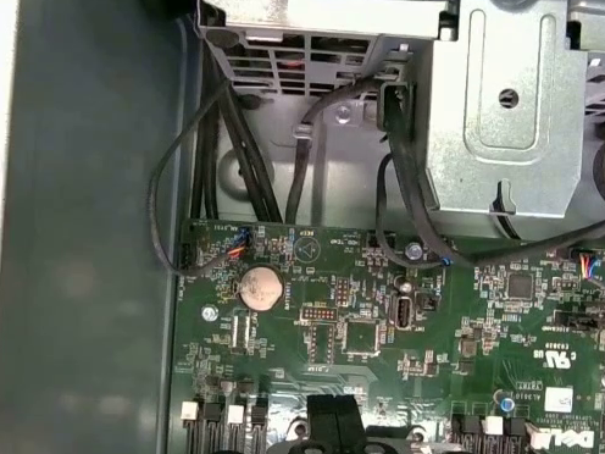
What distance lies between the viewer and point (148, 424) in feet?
0.69

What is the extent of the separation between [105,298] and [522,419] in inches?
7.17

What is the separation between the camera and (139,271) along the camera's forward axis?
0.606 ft

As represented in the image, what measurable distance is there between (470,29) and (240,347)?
166 millimetres

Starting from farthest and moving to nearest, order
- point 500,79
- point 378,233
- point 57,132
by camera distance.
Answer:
point 378,233 > point 500,79 > point 57,132

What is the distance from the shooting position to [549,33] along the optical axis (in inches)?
5.74

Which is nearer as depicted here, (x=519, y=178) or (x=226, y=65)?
(x=519, y=178)

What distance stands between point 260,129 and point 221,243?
2.45 inches

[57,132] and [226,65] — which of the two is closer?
[57,132]

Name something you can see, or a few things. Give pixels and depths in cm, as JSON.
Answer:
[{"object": "coin battery", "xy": [260, 287], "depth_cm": 22.4}]

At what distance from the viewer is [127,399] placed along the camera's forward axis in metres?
0.19

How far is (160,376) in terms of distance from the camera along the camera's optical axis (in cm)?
22.3

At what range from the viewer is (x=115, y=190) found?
0.15 metres

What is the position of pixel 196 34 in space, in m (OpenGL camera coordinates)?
(-0.050, 0.091, -0.228)

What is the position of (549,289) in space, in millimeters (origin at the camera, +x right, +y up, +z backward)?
(118, -30, -230)

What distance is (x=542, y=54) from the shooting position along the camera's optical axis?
14.6 centimetres

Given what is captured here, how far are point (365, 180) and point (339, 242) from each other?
0.117 feet

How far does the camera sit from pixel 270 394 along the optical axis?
231mm
